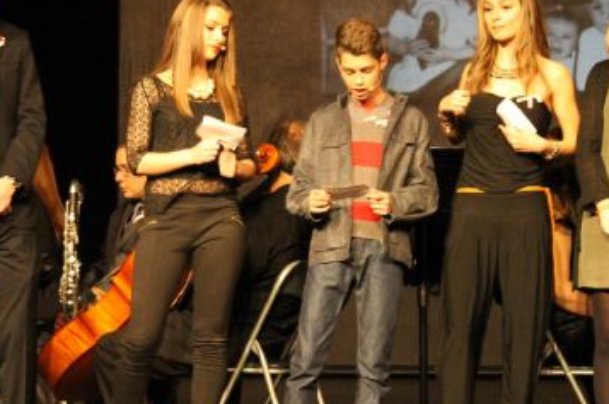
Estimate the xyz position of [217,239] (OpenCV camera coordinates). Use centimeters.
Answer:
(-27, 12, 821)

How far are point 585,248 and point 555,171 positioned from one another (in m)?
0.47

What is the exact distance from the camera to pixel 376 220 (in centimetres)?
827

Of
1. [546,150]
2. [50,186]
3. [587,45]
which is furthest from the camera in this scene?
[587,45]

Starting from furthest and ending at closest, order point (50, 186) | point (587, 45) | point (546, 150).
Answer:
point (587, 45), point (50, 186), point (546, 150)

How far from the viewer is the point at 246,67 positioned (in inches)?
606

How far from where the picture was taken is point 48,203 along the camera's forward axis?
30.7 ft

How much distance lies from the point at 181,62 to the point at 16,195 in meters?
0.66

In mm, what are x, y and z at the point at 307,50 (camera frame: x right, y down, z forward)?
(20, -876, 15393)

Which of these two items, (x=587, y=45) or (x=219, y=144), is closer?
(x=219, y=144)

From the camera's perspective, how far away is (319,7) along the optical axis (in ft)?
50.5

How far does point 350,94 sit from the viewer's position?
28.0 ft

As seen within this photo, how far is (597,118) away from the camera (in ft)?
26.3

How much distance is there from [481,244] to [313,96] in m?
7.44

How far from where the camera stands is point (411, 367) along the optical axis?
15.6 meters

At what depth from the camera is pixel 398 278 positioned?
829cm

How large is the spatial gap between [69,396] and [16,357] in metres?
1.37

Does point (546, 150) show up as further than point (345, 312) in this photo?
No

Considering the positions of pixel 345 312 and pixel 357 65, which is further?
pixel 345 312

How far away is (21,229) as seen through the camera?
8.25 metres

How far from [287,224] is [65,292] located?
130 cm

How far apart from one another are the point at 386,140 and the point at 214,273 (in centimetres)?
69

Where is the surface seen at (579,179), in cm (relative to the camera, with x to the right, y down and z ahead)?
(83, -7, 806)
